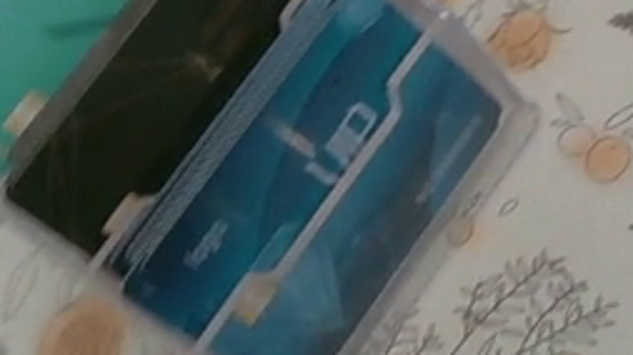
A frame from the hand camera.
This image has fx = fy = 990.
Operator: If the thin credit card at (131, 113) and the blue credit card at (293, 233) swapped places, which way would the blue credit card at (293, 233) have to move across the image, left or right?
Robot: left
Operator: Turning the image 90 degrees clockwise, in which half would the thin credit card at (131, 113) land, bottom or top?
Robot: top
Operator: Viewing this photo on a small screen that starts at the top and scrolls down, which of the thin credit card at (131, 113) or the blue credit card at (293, 233) comes into view last?
Robot: the blue credit card
